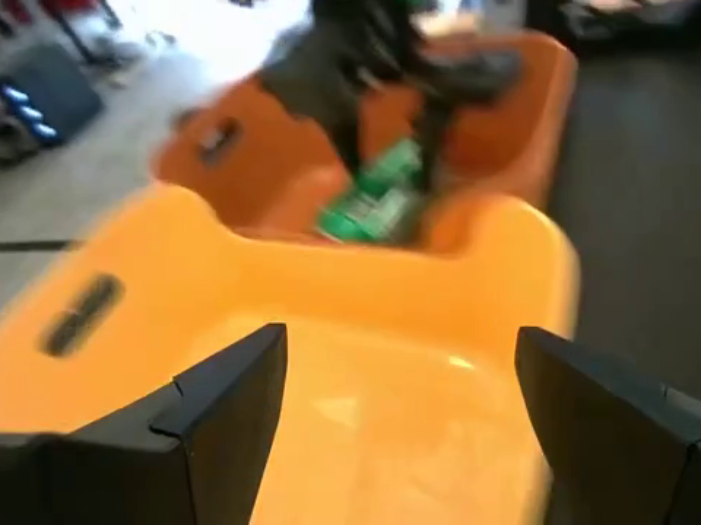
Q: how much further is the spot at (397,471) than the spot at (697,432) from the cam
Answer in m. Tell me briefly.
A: 0.199 metres, approximately.
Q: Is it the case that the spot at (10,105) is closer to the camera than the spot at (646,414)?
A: No.
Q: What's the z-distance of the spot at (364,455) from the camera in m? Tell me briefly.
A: That's 0.271 metres.
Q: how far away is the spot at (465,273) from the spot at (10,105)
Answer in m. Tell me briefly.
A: It's about 3.285 metres.
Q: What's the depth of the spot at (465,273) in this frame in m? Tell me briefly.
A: Looks like 0.276 metres.
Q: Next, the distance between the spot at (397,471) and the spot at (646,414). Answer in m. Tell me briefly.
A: Roughly 0.216 metres in a straight line.
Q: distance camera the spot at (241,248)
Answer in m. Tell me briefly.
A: 0.331 metres.
